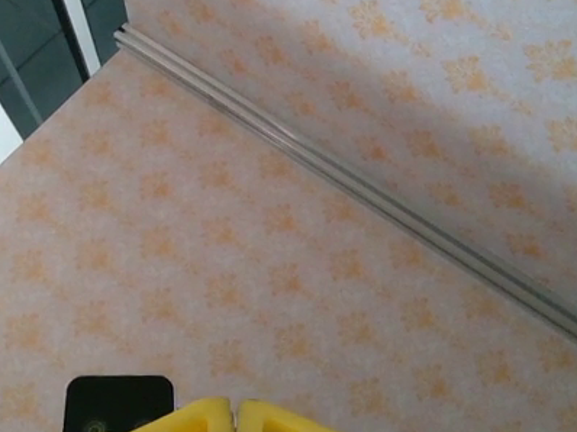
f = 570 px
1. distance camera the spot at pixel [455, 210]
82 centimetres
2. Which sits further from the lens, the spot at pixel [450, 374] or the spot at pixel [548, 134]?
the spot at pixel [450, 374]
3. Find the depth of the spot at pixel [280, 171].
90 centimetres
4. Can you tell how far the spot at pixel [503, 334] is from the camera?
83 centimetres
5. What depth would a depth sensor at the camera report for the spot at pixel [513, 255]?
82 centimetres
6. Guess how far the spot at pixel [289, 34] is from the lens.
74 centimetres
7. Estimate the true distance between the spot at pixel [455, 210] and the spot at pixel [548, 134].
22 centimetres
